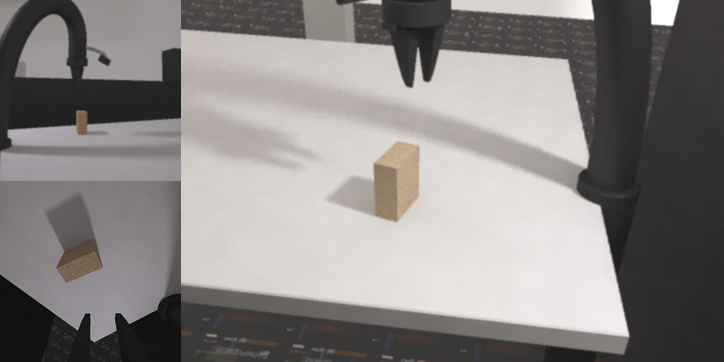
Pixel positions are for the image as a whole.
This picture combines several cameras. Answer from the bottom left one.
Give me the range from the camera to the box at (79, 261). 18.7 cm
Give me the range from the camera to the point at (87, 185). 20.9 cm
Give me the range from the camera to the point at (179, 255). 27.5 cm
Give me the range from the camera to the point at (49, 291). 31.4 cm
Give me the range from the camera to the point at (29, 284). 30.3 cm
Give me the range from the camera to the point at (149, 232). 24.9 cm
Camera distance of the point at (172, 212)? 23.2 cm
